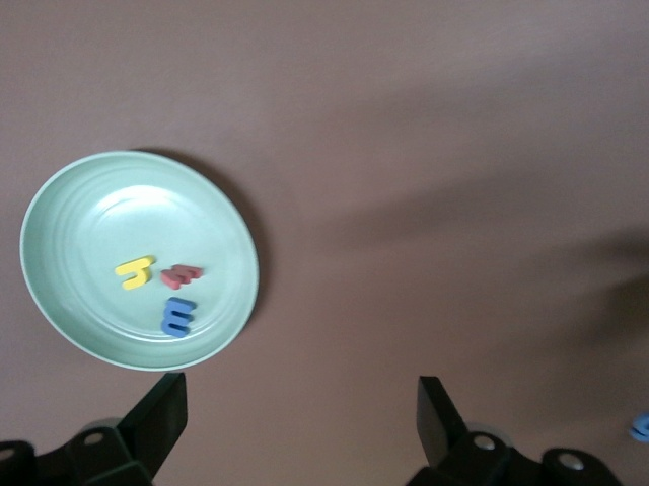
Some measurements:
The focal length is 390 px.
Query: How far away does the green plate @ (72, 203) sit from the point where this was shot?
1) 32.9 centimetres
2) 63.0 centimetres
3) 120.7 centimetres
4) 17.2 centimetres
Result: 1)
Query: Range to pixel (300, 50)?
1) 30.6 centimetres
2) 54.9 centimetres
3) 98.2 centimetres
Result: 1)
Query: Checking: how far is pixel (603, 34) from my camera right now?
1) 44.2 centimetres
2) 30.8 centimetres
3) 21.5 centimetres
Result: 2)
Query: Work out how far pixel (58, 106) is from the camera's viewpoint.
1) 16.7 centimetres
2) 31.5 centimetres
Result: 2)
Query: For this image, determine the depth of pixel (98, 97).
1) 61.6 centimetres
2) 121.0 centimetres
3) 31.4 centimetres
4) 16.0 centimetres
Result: 3)
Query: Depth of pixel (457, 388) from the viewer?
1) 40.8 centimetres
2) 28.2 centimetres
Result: 1)
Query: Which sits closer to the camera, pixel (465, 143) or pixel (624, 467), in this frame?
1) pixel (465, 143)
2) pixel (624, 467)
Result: 1)
